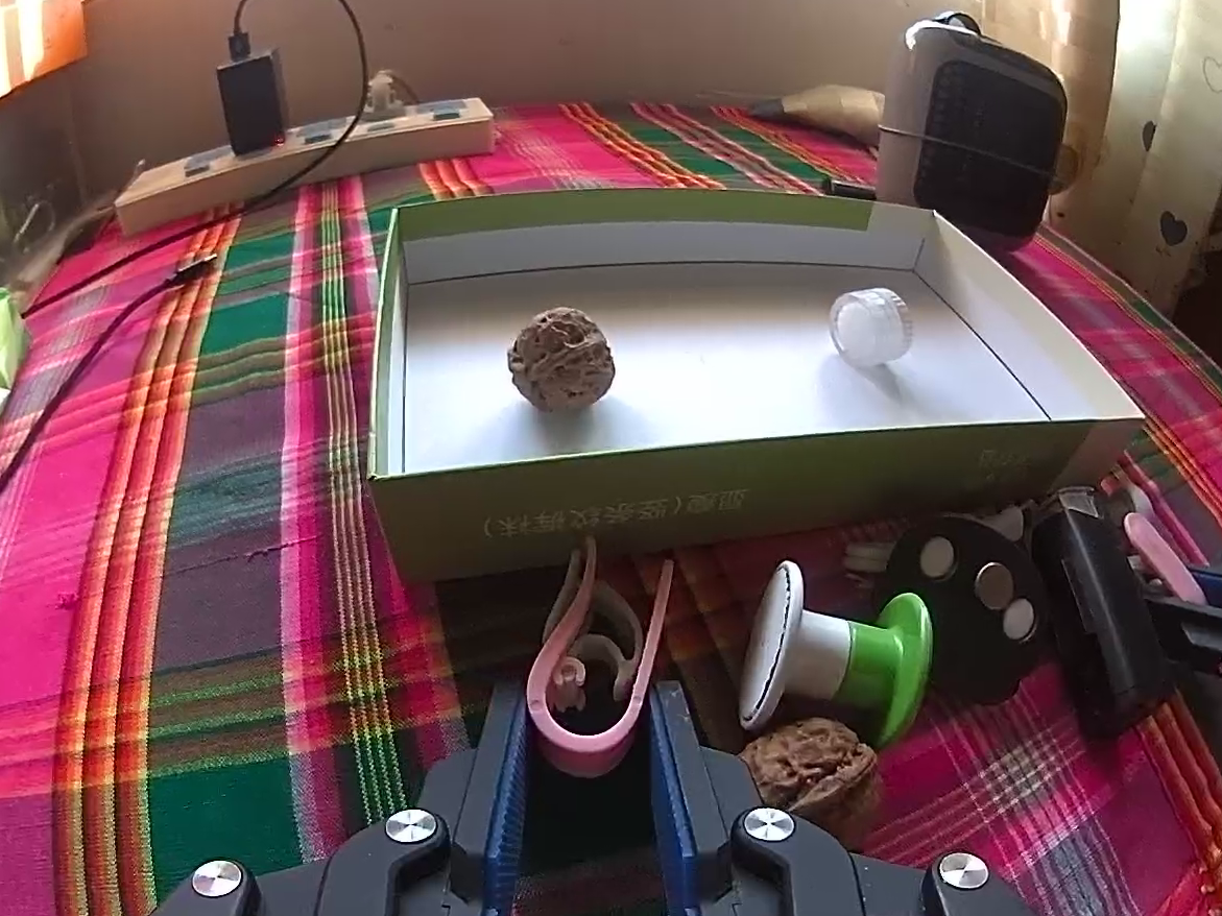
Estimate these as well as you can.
Can you estimate how far the plaid cloth at (x=168, y=665) is from the green-and-white stamp at (x=836, y=654)?
Answer:
14.9 cm
Can you estimate how far the black block at (x=1102, y=623) is from the green box at (x=732, y=498)?
Answer:
10.2 cm
Can you estimate how far the walnut at (x=561, y=357) is from the pink clip at (x=593, y=685)?
Answer:
8.8 cm
Can you estimate how far the small heater at (x=972, y=133) is from the power strip at (x=271, y=170)?
Answer:
41.0 cm
What gripper opening do I need for the walnut at (x=561, y=357)?
Answer:
2.8 cm
Hey, which is nearer the camera, the power strip at (x=271, y=170) or the black block at (x=1102, y=623)?
Answer:
the black block
